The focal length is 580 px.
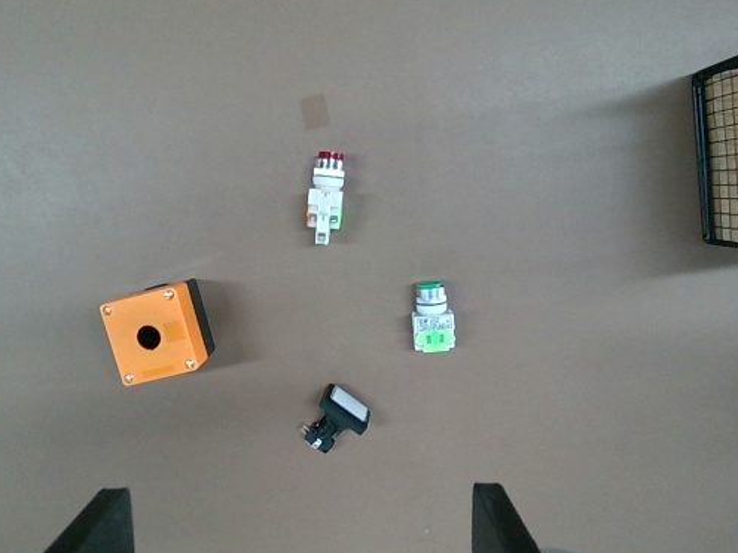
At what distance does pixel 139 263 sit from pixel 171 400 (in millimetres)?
141

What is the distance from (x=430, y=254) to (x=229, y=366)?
0.737ft

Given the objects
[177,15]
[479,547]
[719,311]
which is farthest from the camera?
[719,311]

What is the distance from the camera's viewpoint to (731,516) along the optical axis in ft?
1.939

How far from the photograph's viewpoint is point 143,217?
54.2 cm

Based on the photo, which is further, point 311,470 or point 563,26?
point 311,470

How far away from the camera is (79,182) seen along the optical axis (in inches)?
21.13

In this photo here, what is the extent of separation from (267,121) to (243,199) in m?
0.076

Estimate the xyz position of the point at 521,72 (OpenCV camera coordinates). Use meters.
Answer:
(0.138, -0.185, 0.529)

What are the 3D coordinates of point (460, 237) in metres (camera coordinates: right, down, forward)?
(0.086, -0.037, 0.549)

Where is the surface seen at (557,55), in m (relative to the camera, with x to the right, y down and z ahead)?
(0.169, -0.199, 0.527)

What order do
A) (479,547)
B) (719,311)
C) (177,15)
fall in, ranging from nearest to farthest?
1. (479,547)
2. (177,15)
3. (719,311)

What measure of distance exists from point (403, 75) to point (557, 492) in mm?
436

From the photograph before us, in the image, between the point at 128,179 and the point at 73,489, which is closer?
the point at 128,179

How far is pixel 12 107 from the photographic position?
0.526 metres

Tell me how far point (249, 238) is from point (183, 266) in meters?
0.070

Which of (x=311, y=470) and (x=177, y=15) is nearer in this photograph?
(x=177, y=15)

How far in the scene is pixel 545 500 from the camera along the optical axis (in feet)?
1.925

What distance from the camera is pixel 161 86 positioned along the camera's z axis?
526 millimetres

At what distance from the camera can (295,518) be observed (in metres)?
0.587

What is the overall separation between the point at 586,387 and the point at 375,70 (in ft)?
1.193

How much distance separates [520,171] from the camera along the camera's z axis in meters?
0.541

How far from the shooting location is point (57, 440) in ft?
1.878
